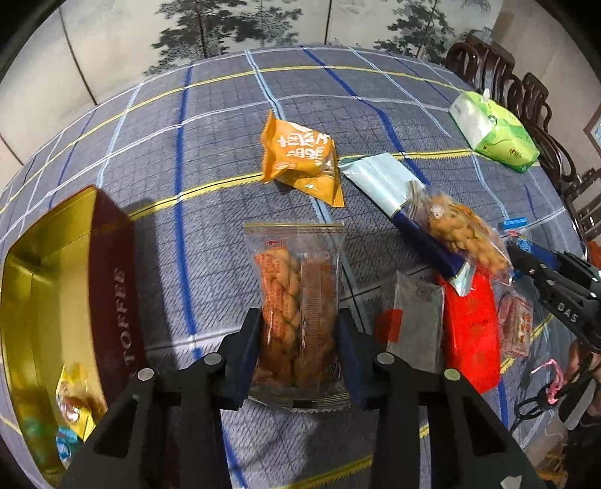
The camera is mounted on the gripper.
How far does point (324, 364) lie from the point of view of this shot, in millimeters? 99mm
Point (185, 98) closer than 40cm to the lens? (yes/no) yes
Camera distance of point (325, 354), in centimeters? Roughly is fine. 10cm
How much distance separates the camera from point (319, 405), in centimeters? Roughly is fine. 9cm
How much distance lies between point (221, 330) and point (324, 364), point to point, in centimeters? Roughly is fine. 7cm
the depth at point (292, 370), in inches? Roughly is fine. 4in
